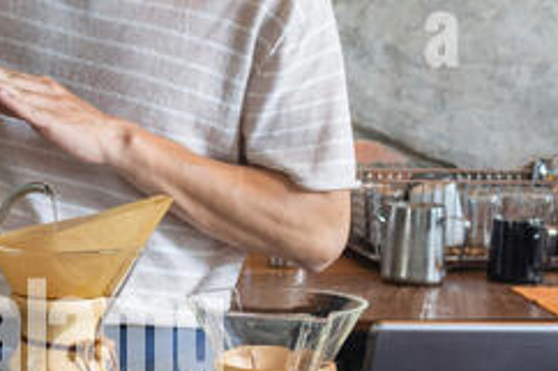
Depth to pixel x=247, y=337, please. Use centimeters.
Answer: 171.4 cm
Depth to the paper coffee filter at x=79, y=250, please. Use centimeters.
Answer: 174.2 cm
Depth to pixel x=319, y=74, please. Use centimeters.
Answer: 212.9 cm
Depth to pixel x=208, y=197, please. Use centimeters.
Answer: 214.6 cm
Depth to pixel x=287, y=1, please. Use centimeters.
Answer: 209.1 cm
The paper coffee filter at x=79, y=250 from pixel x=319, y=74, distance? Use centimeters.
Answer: 49.4 cm
